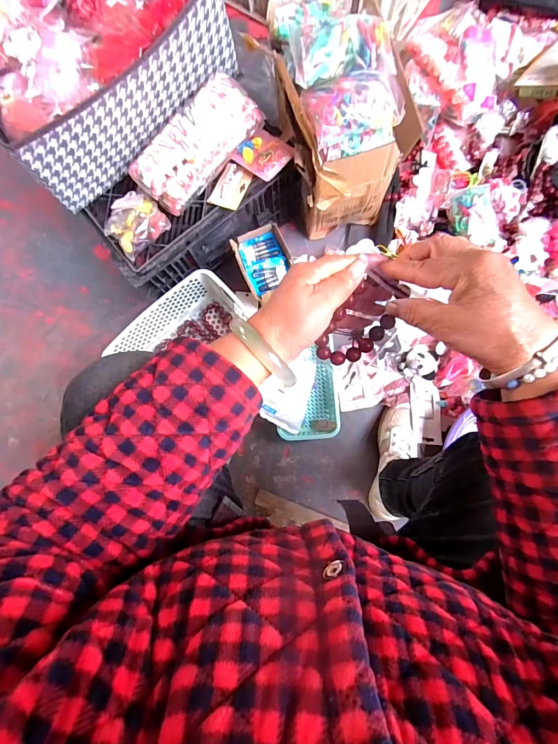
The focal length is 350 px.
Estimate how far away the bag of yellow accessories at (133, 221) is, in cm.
61.4
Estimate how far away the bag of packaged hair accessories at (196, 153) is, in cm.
59.0
